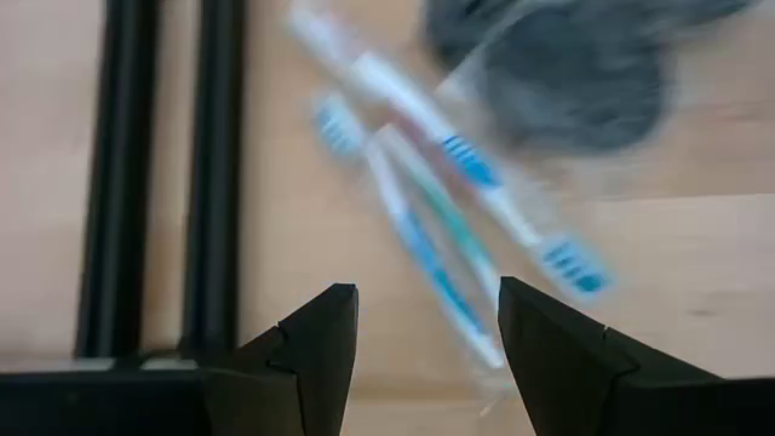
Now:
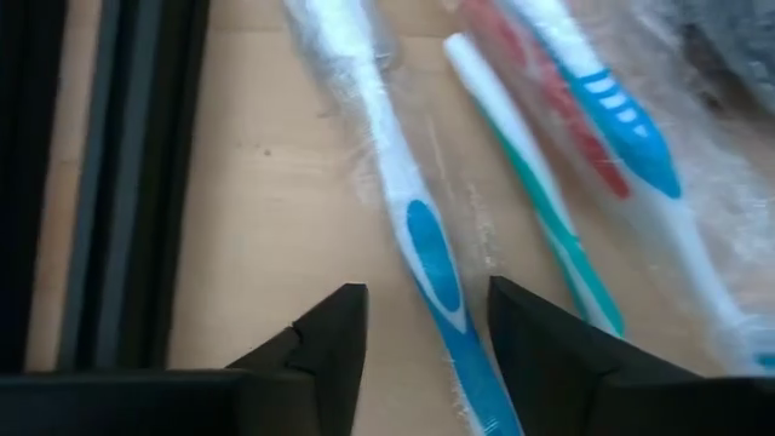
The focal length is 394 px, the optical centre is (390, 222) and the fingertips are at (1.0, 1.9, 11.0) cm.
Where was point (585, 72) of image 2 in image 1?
[443, 139]
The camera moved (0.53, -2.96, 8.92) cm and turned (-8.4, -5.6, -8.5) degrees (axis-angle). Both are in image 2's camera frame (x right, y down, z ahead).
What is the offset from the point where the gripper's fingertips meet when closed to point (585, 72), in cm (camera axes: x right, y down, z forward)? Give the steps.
In image 1: (443, 139)
Lens distortion: small
With the camera's turn undone = (443, 139) rotated by (8.4, 5.6, 8.5) degrees = (503, 87)
Shift in x = 503 - 585 = -82 px
Pixels from centre = 503 - 390 = 113 px
Depth = (focal length * move right - pixels from centre * move ahead) / shift = (394 * 0.53 - 113 * 8.92) / (-82) = (208.82 - 1007.96) / (-82) = -799.14 / (-82) = 9.7 cm
Right of the camera = (x - centre x) * depth / focal length = (585 - 390) * 9.7 / 394 = 4.8 cm
Down from the camera = (y - centre y) * depth / focal length = (72 - 222) * 9.7 / 394 = -3.7 cm
Offset = (right, down, depth) - fingertips = (4.8, -3.7, 9.7) - (1.0, 1.9, 11.0) = (3.8, -5.6, -1.3) cm
Is that point where the fingertips would close? no
